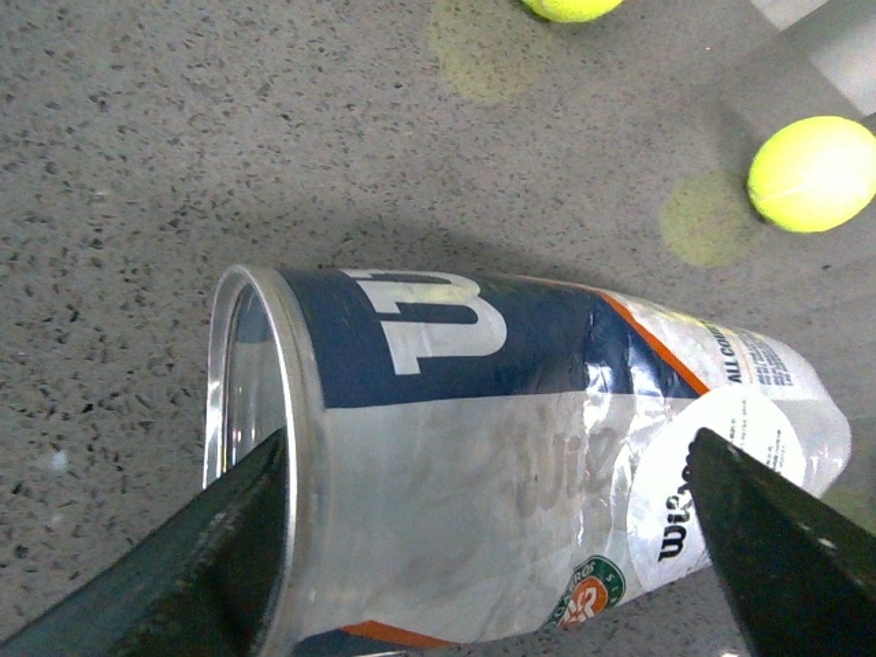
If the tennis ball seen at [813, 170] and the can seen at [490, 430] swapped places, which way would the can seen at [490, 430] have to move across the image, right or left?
right
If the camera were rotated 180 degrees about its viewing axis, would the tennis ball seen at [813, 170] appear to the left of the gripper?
yes
